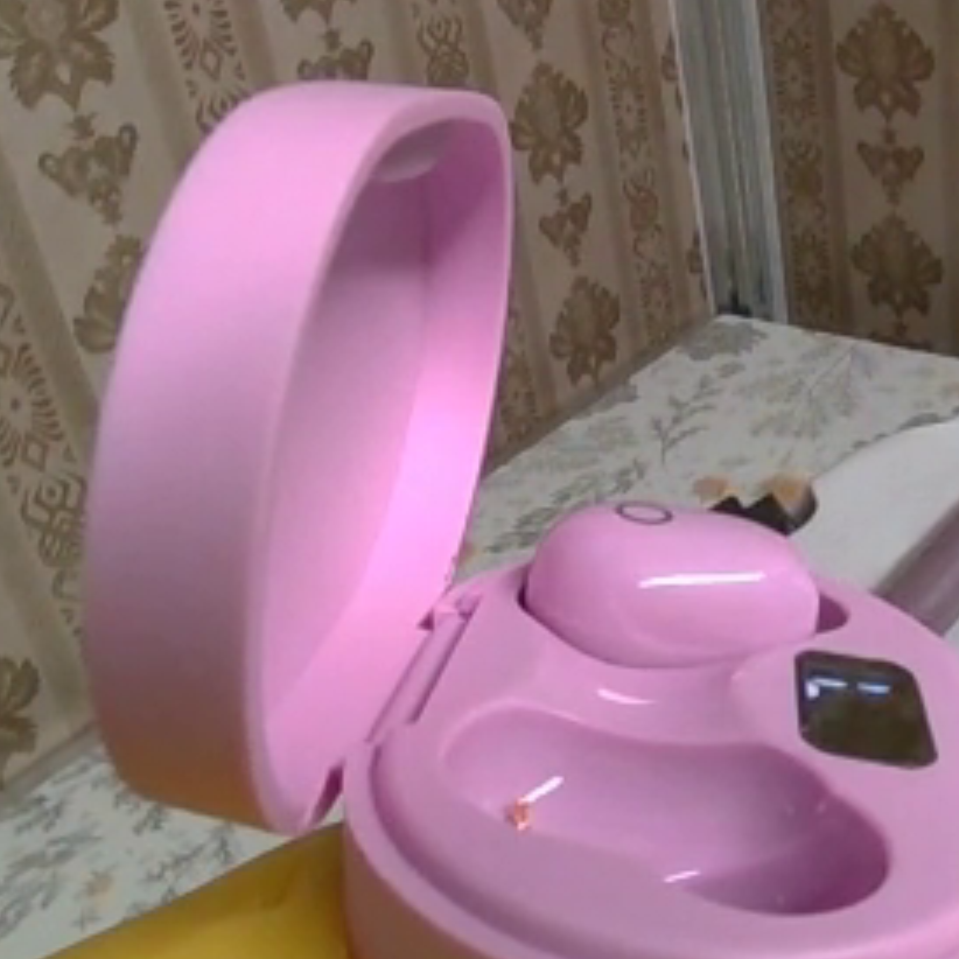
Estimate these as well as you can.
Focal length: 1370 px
With sorted(objs, key=lambda o: -o.x), would the seated pink earbud at (635, 579) appear after or before a detection at the image's centre column?
before
After a quarter turn to the right, which edge would the seated pink earbud at (635, 579) be closer to, the top or bottom?
bottom
